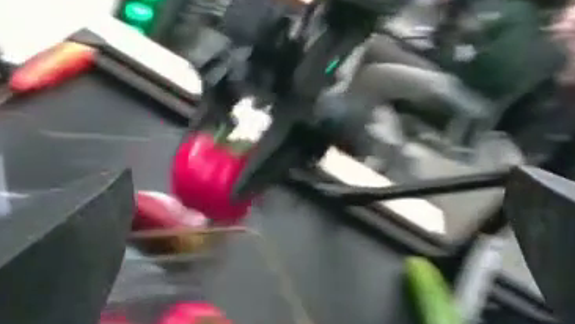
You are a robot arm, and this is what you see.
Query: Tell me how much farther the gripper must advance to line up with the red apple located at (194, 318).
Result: Around 10.9 in
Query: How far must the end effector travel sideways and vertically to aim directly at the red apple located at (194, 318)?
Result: Left: 3.6 in and down: 11.5 in
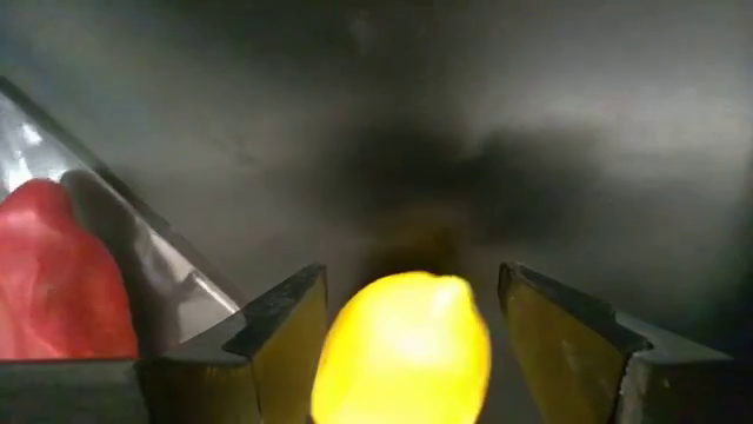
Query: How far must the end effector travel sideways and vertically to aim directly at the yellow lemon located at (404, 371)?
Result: Left: 0.2 in and down: 0.7 in
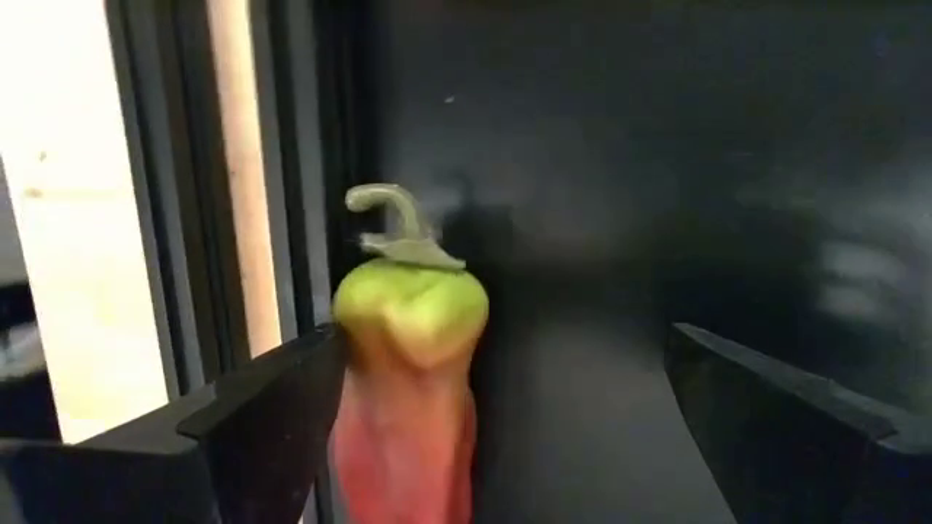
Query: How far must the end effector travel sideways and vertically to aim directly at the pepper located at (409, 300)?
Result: Left: 0.9 in and up: 0.6 in
